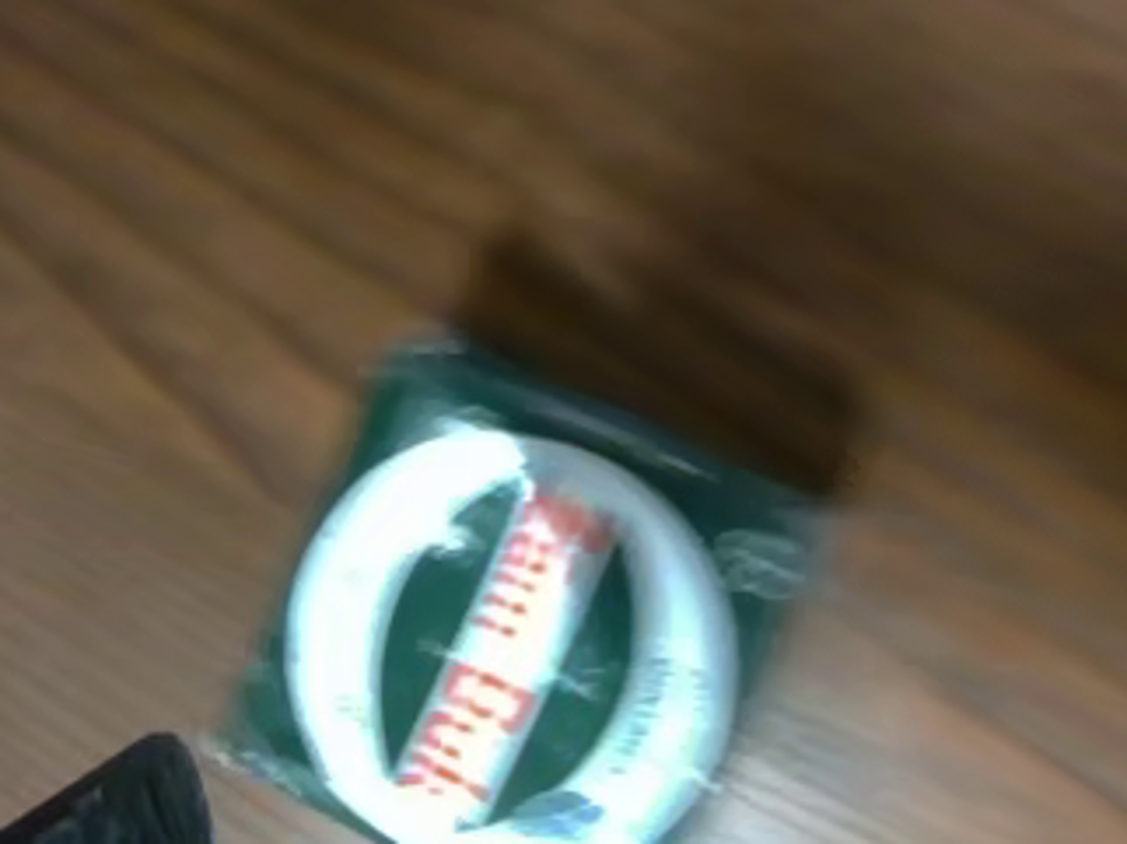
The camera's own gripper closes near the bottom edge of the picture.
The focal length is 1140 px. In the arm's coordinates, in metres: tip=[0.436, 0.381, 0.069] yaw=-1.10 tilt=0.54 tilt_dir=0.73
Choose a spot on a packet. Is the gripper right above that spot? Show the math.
Packet: at (558, 569)
Spot straight below the gripper: (739, 713)
Error right in the picture ≈ -0.023 m
Error up in the picture ≈ 0.017 m
Picture right, in the arm's axes = (cos(yaw), sin(yaw)) = (cos(-1.10), sin(-1.10)) = (0.454, -0.891)
Picture up, in the arm's axes = (-sin(yaw), cos(yaw)) = (0.891, 0.454)
Move = error right · picture right + error up · picture up = -0.023 · (0.454, -0.891) + 0.017 · (0.891, 0.454) = (0.005, 0.028) m
New position = tip + move = (0.436, 0.381) + (0.005, 0.028) = (0.441, 0.409) m
Length of the move = √(0.005² + 0.028²) = 0.028 m
Lined up (within 0.02 m)? 0.028 ≥ 0.02, so no
